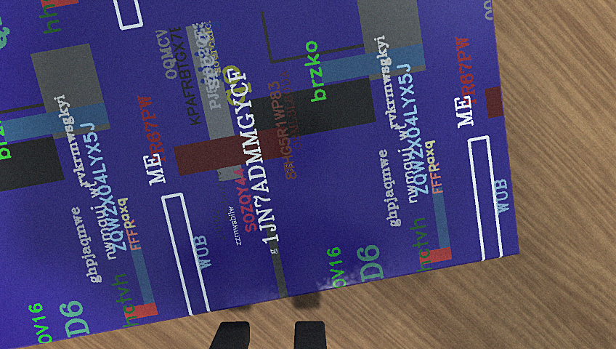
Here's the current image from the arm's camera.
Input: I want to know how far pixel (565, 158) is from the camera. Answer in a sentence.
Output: The camera is 0.099 m from pixel (565, 158).
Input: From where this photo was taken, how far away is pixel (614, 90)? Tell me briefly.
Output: Estimated at 0.097 m.
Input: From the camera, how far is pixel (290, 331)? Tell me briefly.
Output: Estimated at 0.103 m.
